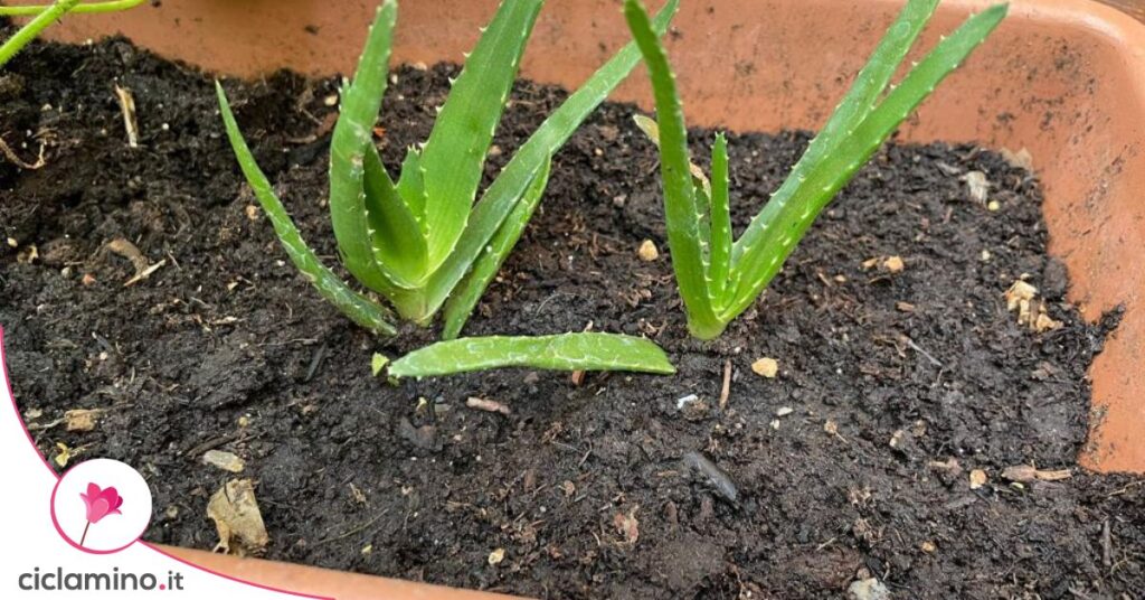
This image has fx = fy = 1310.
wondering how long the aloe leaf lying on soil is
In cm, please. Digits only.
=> 9.3
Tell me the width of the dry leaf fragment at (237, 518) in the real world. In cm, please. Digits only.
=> 1.6
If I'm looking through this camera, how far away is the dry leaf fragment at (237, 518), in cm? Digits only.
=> 45.6
